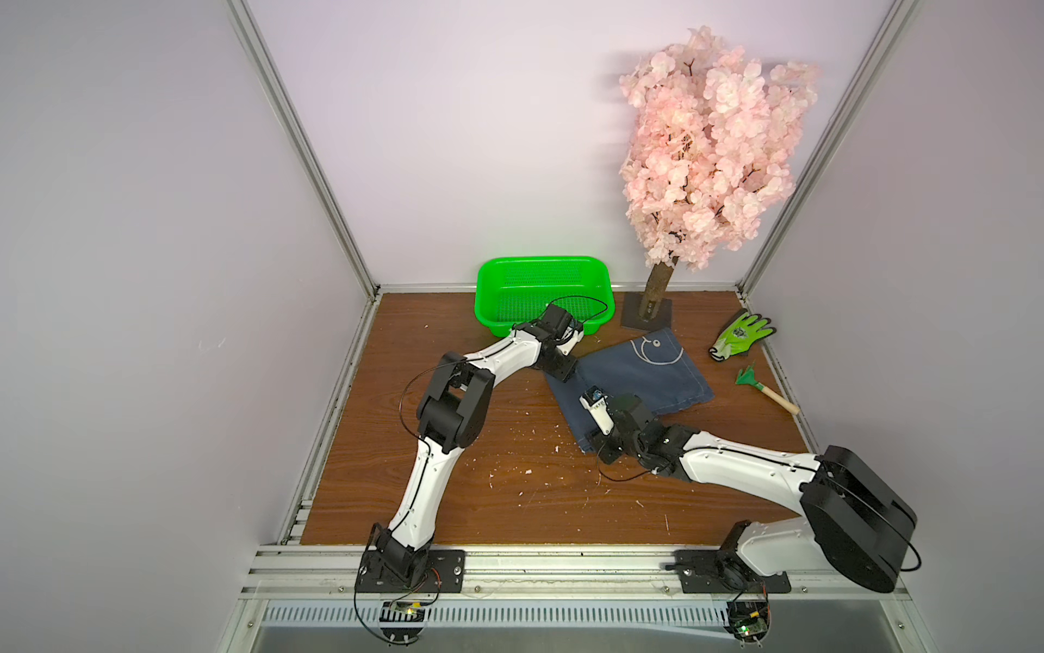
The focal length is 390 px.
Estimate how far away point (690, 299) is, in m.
1.21
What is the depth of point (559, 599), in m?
0.73
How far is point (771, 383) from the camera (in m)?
1.02
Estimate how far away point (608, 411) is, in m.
0.69
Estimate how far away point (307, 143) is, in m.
0.90
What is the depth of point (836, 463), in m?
0.46
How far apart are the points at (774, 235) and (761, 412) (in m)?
0.48
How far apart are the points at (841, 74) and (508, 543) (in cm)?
115.8
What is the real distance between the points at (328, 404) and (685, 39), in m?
1.17
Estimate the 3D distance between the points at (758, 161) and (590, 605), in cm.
90.4
